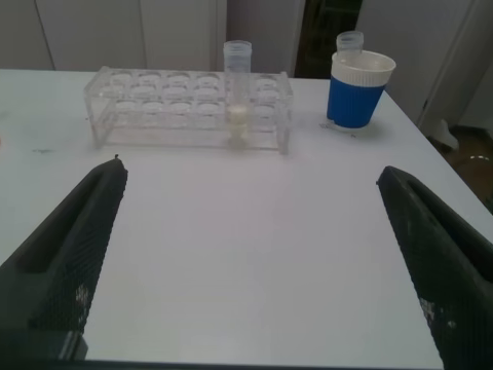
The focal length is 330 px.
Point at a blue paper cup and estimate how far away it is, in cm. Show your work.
Location: (357, 81)
Edges: (357, 129), (364, 52)
Span in the image = √((364 - 357)² + (129 - 52)²) = 77 px
Actual span ≈ 9.8 cm
Distance from the camera = focal length · actual span / span in the image = 330 · 9.8 / 77 = 42.0 cm
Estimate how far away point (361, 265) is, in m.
0.286
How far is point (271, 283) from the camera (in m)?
0.271
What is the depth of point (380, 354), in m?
0.229
